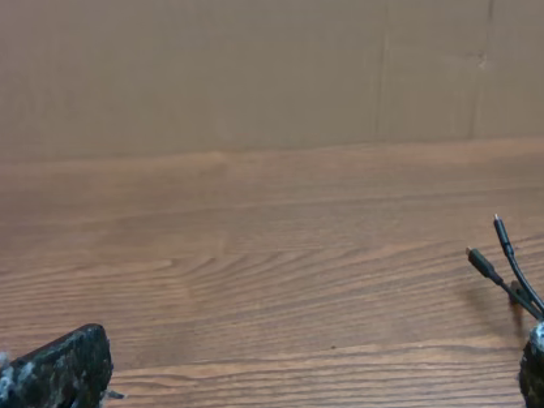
**Question:** Camera distance of the spot at (307,233)?
**Answer:** 0.424 metres

**Question:** Please compute the straight-line distance between the spot at (172,273) and the spot at (474,34).
**Answer:** 0.488 metres

**Question:** From where the camera stands, is the spot at (543,194) or the spot at (172,273) closer?
**Answer:** the spot at (172,273)

**Question:** How far away does the spot at (363,181) sit from the point where this was shot?
**Answer:** 0.512 metres

**Question:** Quick check: how far is the spot at (453,310) from the spot at (307,233)?
**Answer:** 0.159 metres

**Question:** How far away does the spot at (453,310) sit from the point where this was shot?
**Answer:** 0.318 metres

**Question:** Is the spot at (474,34) at a shallower depth than the spot at (410,317)? (yes/no)
**Answer:** no

